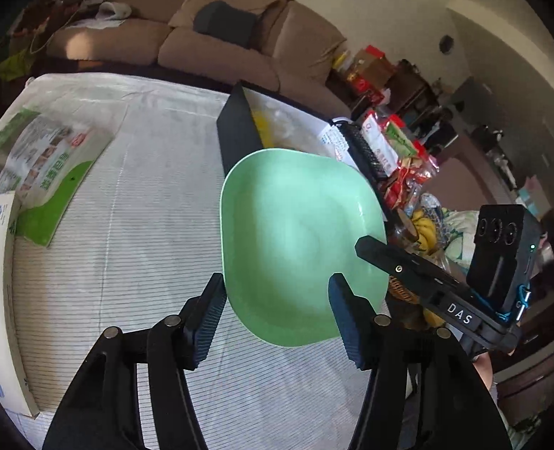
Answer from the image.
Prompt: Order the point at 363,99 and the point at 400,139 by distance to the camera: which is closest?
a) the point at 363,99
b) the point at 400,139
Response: b

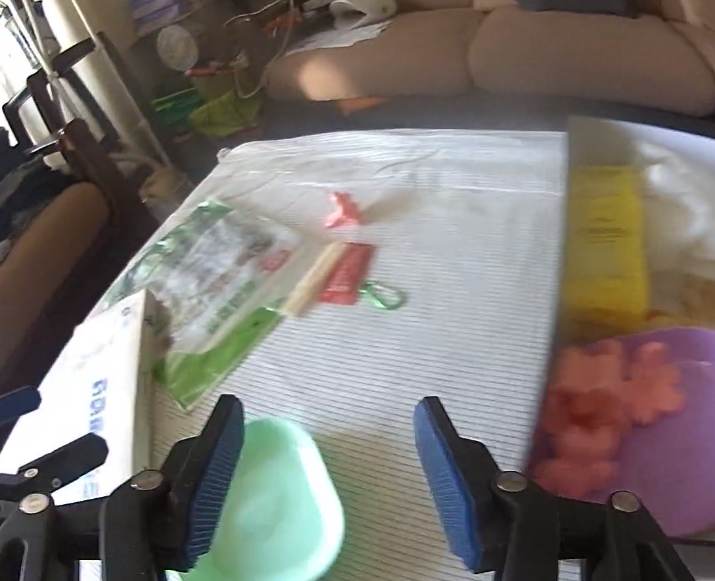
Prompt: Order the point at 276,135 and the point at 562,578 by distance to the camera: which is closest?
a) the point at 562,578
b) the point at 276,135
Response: a

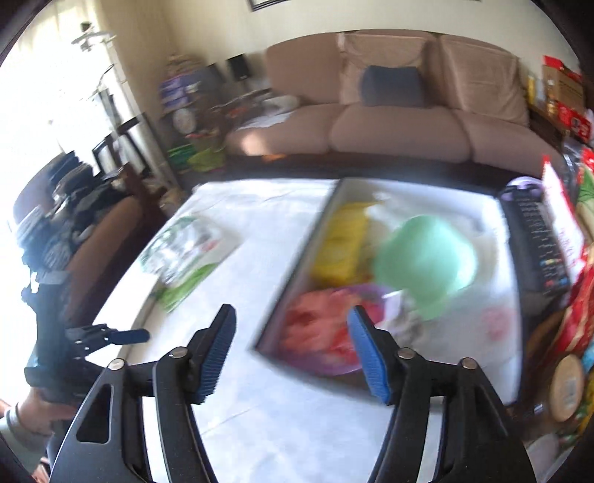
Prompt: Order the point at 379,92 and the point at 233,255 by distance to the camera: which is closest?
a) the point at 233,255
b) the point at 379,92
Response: a

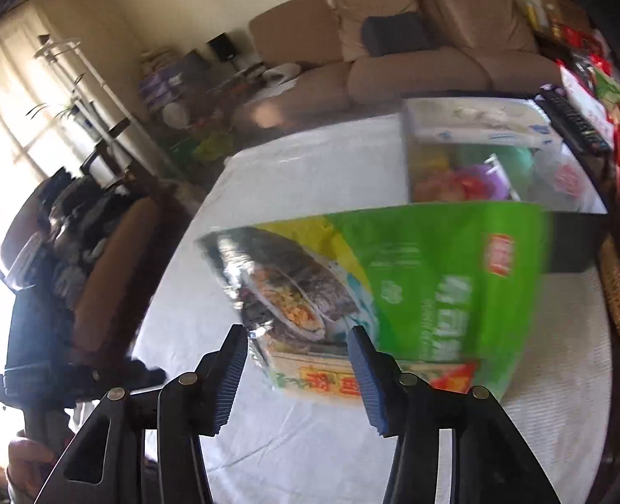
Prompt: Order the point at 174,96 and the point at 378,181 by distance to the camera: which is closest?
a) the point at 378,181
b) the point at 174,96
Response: a

